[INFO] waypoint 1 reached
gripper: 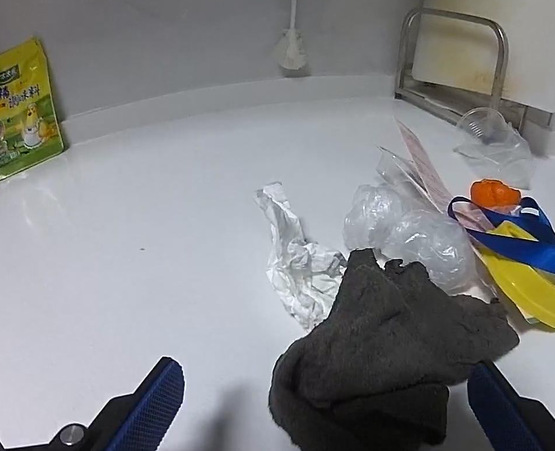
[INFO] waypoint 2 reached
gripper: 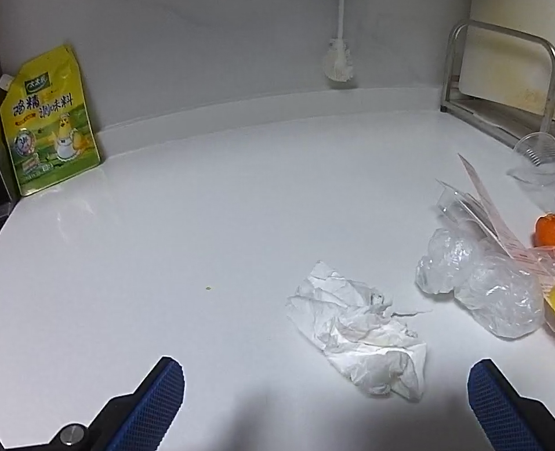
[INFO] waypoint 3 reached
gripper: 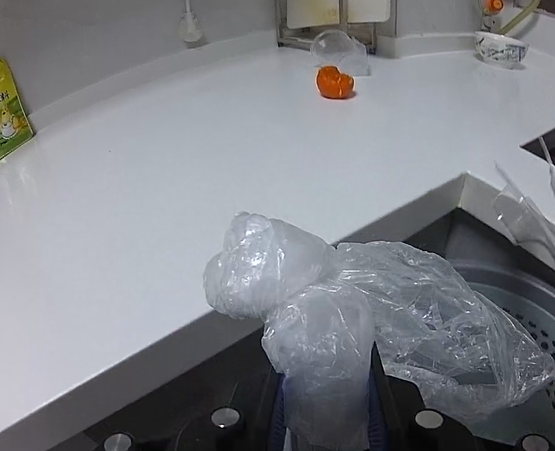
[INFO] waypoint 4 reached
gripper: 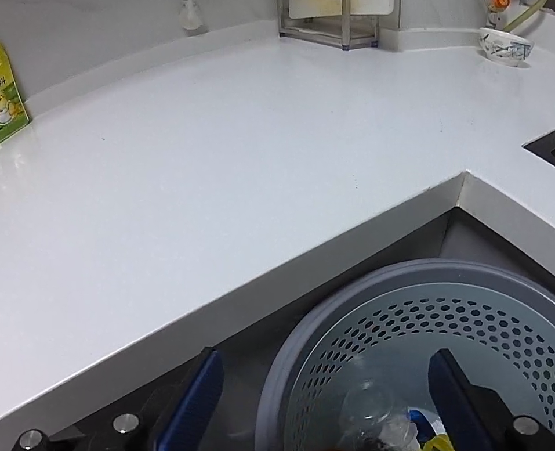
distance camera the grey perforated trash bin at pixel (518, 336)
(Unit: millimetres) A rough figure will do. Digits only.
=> 252
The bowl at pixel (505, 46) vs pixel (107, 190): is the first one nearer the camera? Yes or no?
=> no
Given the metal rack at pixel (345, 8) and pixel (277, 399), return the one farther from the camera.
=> metal rack at pixel (345, 8)
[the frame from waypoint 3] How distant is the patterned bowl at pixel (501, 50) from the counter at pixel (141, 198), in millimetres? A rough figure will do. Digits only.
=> 659
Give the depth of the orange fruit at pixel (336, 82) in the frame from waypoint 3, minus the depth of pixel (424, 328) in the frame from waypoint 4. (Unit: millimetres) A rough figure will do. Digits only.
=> 88
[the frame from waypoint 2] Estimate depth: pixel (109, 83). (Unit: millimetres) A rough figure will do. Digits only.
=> 415
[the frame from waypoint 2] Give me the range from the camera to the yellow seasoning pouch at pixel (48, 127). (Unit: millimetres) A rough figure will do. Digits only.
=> 390
